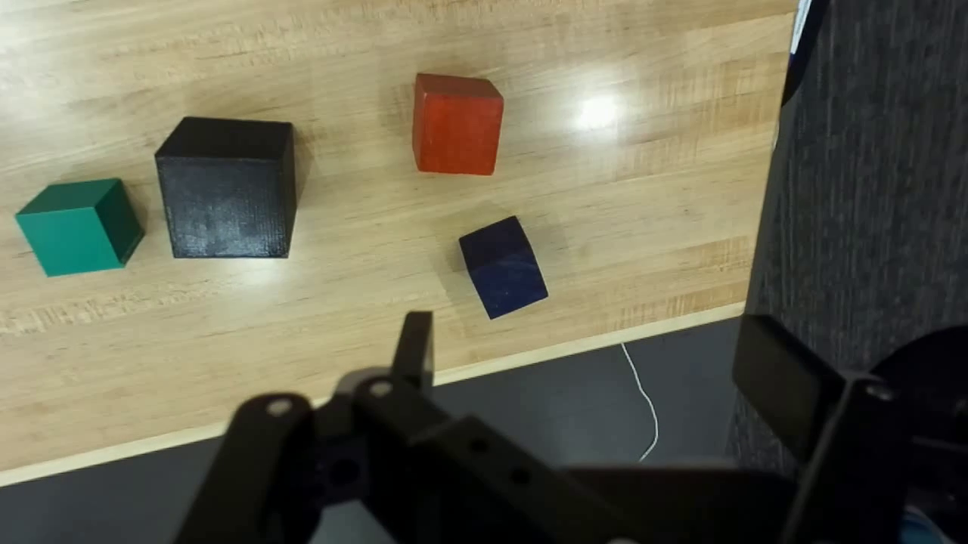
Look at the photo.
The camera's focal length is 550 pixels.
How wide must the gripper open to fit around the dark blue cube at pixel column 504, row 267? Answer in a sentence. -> Measured across, the dark blue cube at pixel column 504, row 267 comes to 5.0 cm.
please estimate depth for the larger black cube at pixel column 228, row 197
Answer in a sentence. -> From the viewpoint of this photo, the larger black cube at pixel column 228, row 197 is 31.6 cm away.
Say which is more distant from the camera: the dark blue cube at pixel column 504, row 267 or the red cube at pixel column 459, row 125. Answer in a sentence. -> Comparing the dark blue cube at pixel column 504, row 267 with the red cube at pixel column 459, row 125, the object at greater depth is the dark blue cube.
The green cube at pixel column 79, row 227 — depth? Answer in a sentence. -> The depth of the green cube at pixel column 79, row 227 is 33.6 cm.
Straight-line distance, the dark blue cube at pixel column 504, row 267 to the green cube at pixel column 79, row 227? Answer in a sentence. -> From the dark blue cube at pixel column 504, row 267 to the green cube at pixel column 79, row 227 it is 27.1 cm.
